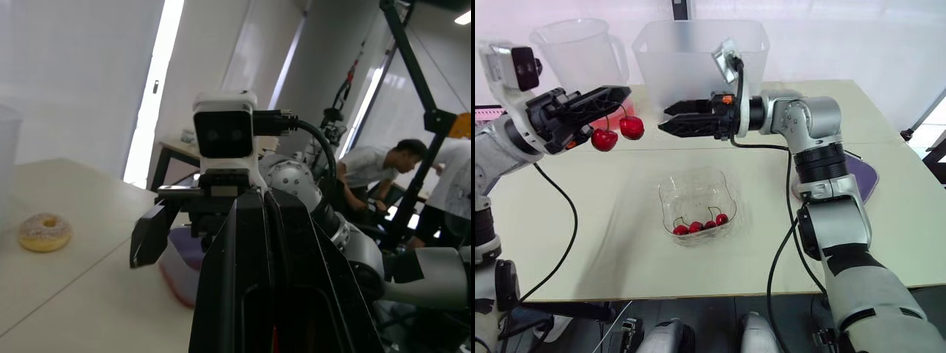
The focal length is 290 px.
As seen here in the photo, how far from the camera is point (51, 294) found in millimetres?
396

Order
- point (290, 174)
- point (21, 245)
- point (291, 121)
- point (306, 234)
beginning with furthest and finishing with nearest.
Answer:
point (21, 245), point (290, 174), point (291, 121), point (306, 234)

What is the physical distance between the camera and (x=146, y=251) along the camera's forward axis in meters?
0.165

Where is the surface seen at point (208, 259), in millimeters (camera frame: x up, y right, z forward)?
(-20, -7, 69)

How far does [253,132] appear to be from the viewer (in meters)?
0.208

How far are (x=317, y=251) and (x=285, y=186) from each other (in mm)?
235

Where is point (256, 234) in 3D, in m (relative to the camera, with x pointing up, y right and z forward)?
(-0.013, 0.005, 0.067)

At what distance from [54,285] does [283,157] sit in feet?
1.220

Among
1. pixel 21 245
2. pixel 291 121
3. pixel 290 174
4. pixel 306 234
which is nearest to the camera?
pixel 306 234

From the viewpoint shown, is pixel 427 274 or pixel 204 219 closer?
pixel 204 219

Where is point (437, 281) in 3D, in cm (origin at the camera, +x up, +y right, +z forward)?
(-11.5, 22.0, 31.4)

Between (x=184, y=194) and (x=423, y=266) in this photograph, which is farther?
(x=423, y=266)

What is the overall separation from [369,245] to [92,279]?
40.2 cm

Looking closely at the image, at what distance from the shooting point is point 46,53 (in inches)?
32.41

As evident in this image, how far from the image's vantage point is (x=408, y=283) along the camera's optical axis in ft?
1.055

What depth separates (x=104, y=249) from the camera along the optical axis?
0.523 m

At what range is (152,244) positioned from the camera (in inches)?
6.82

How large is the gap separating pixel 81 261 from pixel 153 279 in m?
0.121

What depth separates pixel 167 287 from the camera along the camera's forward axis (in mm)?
482

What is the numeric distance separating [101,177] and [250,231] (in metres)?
0.835

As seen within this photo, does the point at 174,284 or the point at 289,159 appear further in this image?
the point at 174,284

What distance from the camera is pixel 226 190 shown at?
20.8cm
